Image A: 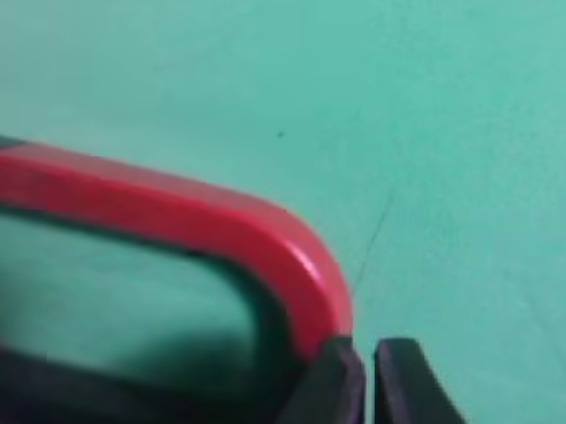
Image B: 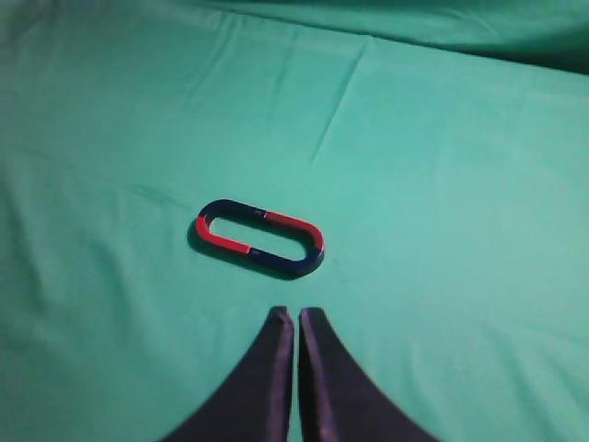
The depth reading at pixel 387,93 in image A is 0.178m.
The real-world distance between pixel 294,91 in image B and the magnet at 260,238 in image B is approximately 0.249m.
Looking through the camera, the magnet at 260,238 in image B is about 0.554m away.
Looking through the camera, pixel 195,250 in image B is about 0.562m away.
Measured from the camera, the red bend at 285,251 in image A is 0.169m away.
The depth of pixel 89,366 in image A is 0.202m.
